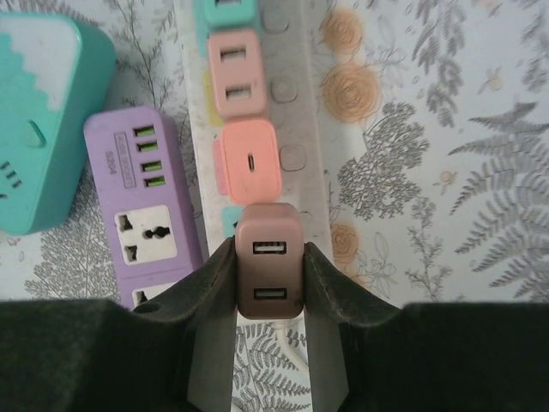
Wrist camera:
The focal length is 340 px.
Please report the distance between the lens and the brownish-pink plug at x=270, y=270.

about 129 mm

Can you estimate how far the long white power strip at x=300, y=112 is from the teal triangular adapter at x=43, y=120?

about 150 mm

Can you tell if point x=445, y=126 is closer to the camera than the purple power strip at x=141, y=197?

nope

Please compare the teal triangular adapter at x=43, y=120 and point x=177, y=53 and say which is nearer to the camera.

the teal triangular adapter at x=43, y=120

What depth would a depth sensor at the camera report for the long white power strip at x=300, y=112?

about 209 mm

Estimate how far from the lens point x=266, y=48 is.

about 200 mm

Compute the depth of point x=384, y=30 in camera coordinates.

about 233 mm

